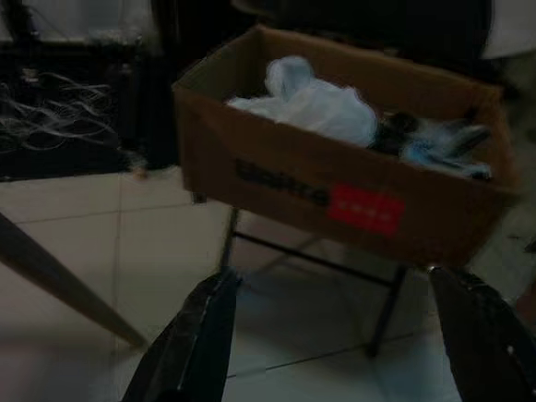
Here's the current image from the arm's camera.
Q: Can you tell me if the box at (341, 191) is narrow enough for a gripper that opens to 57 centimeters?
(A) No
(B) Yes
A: B
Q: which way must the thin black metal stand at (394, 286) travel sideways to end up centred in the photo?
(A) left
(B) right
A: A
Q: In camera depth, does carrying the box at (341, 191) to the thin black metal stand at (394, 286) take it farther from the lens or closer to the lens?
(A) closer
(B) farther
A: B
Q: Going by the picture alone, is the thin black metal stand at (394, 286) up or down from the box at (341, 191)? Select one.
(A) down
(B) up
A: A
